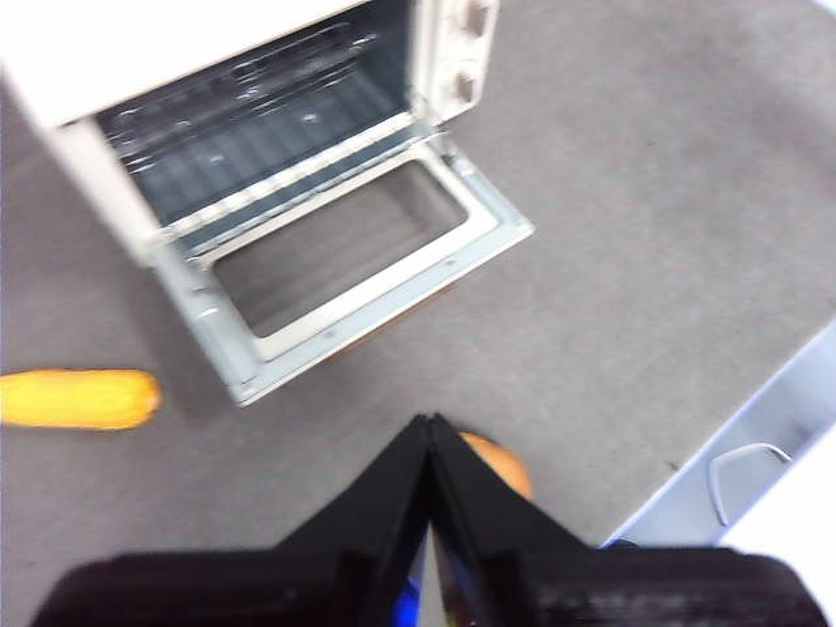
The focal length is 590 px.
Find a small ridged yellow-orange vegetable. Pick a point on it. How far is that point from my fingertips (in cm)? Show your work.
Where the fingertips would meet: at (432, 456), depth: about 12.3 cm
Small ridged yellow-orange vegetable: at (65, 399), depth: about 44.9 cm
Forward = object depth - fingertip depth = 44.9 - 12.3 = 32.6 cm
Right of the fingertips: about -27.3 cm
Down from the fingertips: about 3.4 cm
Distance = sqrt(forward^2 + right^2 + down^2) = sqrt(32.6^2 + (-27.3)^2 + 3.4^2) = 42.7 cm
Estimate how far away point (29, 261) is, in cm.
54.0
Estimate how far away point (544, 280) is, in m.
0.565
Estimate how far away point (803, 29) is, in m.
0.738
